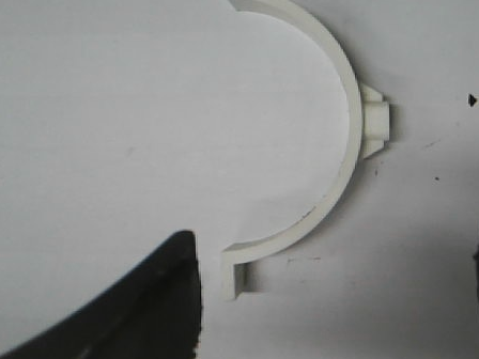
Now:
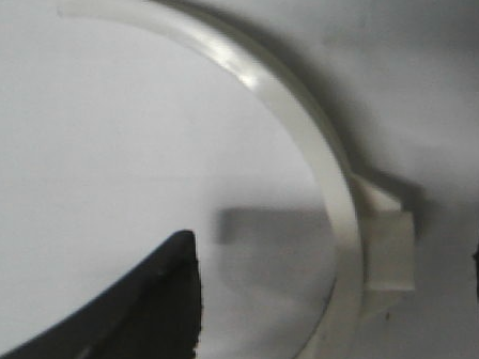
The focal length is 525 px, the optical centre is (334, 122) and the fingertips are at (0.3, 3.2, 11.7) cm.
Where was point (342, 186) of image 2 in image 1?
[354, 79]
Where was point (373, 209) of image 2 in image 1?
[368, 99]
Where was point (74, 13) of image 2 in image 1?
out of view
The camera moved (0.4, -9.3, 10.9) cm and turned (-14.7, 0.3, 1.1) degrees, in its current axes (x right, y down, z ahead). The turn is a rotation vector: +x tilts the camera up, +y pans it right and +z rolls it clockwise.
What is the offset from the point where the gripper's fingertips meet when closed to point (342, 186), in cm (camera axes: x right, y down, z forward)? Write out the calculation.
Match in image 1: (354, 79)
Lens distortion: small
With the camera's turn undone = (354, 79) rotated by (14.7, -0.3, -1.1) degrees = (350, -63)
Shift in y = -63 − 186 = -249 px
Pixels from centre = -63 − 122 = -185 px
Depth = (focal length × move down − pixels from centre × move ahead) / shift = (525 × (-9.3) − (-185) × 10.9) / (-249) = (-4882.5 − (-2016.5)) / (-249) = -2866 / (-249) = 11.5 cm
Right of the camera = (x − centre x) × depth / focal length = (342 − 334) × 11.5 / 525 = 0.2 cm
Down from the camera = (y − centre y) × depth / focal length = (186 − 122) × 11.5 / 525 = 1.4 cm
Offset = (right, down, depth) − fingertips = (0.2, 1.4, 11.5) − (0.3, 3.2, 11.7) = (-0.1, -1.8, -0.2) cm
Between the fingers? maybe
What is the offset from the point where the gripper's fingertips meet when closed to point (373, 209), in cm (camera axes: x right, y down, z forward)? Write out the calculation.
Match in image 1: (368, 99)
Lens distortion: small
With the camera's turn undone = (368, 99) rotated by (14.7, -0.3, -1.1) degrees = (365, -41)
Shift in y = -41 − 209 = -250 px
Pixels from centre = -41 − 122 = -163 px
Depth = (focal length × move down − pixels from centre × move ahead) / shift = (525 × (-9.3) − (-163) × 10.9) / (-250) = (-4882.5 − (-1776.7)) / (-250) = -3105.8 / (-250) = 12.4 cm
Right of the camera = (x − centre x) × depth / focal length = (373 − 334) × 12.4 / 525 = 0.9 cm
Down from the camera = (y − centre y) × depth / focal length = (209 − 122) × 12.4 / 525 = 2.1 cm
Offset = (right, down, depth) − fingertips = (0.9, 2.1, 12.4) − (0.3, 3.2, 11.7) = (0.6, -1.1, 0.7) cm
Between the fingers? maybe
